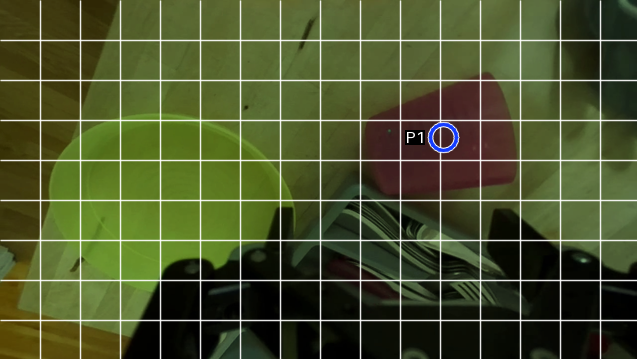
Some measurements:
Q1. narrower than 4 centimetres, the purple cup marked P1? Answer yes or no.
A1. No

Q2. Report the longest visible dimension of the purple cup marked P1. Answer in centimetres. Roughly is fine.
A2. 9 centimetres

